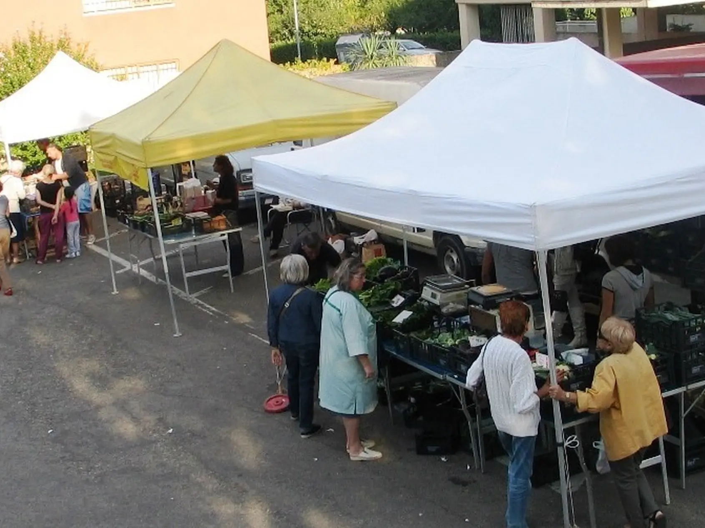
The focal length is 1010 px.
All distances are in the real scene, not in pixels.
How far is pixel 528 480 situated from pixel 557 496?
80 centimetres

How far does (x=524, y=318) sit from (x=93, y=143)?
778 cm

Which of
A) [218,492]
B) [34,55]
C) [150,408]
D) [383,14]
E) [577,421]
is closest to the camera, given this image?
[577,421]

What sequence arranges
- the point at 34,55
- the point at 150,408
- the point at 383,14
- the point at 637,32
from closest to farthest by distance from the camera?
the point at 150,408
the point at 34,55
the point at 637,32
the point at 383,14

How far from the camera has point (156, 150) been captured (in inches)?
411

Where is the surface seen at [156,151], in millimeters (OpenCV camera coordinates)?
(-2020, -1160, 10439)

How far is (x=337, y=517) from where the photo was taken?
6.87 m

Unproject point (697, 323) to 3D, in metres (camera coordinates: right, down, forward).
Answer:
(2.26, 0.39, 6.63)

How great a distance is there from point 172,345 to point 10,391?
174cm

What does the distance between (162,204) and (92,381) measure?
4.08 meters

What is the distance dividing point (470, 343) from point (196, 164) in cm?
1184

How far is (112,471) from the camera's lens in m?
7.99

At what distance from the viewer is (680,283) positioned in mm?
10469

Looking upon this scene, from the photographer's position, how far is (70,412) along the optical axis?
937 cm

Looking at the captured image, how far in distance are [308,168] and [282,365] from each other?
2377 millimetres

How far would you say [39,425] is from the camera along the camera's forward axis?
30.0 feet

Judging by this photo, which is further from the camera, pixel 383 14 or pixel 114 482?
pixel 383 14

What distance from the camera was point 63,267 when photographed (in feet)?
49.7

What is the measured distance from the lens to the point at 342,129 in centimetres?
1142

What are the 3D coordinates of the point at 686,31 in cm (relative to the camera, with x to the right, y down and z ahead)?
(957, -666, 2893)

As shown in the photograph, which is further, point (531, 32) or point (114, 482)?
point (531, 32)

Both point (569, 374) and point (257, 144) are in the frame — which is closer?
point (569, 374)

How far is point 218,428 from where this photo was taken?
862cm
